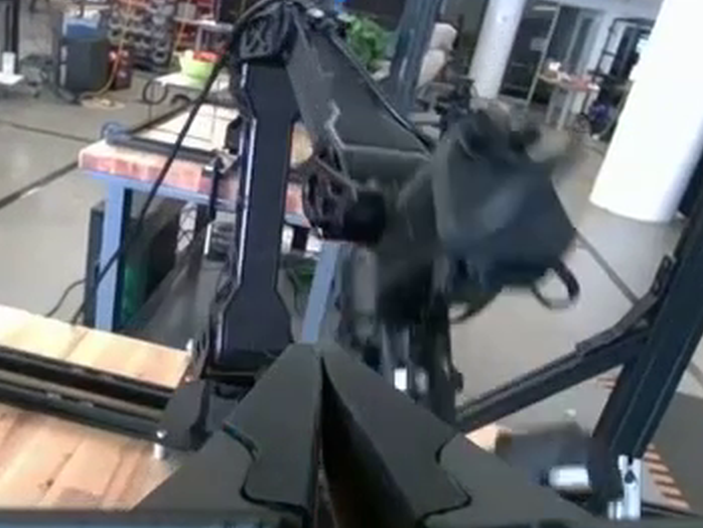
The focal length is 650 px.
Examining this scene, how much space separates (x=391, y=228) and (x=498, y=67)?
5.126m

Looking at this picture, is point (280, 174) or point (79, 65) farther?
point (79, 65)

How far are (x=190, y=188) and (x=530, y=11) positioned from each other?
13.955 feet

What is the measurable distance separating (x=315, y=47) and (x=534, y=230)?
0.835 feet

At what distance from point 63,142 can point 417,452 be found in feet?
16.929

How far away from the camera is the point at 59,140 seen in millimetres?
4646

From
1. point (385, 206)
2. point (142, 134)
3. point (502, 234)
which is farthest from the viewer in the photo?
point (142, 134)

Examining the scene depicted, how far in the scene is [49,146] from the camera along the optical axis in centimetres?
450.7

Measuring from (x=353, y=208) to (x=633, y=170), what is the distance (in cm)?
514.6

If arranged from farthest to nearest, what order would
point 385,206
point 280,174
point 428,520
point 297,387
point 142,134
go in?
point 142,134
point 280,174
point 385,206
point 297,387
point 428,520

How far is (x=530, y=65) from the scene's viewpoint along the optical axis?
5231 millimetres

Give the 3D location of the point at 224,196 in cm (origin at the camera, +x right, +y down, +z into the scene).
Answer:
(-31.9, -16.8, 160.1)

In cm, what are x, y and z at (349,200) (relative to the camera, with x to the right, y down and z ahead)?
(-0.2, -3.4, 35.1)

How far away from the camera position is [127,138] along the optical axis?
5.759ft

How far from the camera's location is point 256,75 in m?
0.555

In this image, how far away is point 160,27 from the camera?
5.076 meters

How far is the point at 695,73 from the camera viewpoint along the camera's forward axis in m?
4.735

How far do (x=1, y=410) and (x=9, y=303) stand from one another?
2079 millimetres

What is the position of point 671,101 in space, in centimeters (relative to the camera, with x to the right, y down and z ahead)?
(217.4, -111.5, 483.2)

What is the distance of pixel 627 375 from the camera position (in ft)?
2.005

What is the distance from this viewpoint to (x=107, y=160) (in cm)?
160.9

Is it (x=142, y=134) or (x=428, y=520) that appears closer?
(x=428, y=520)
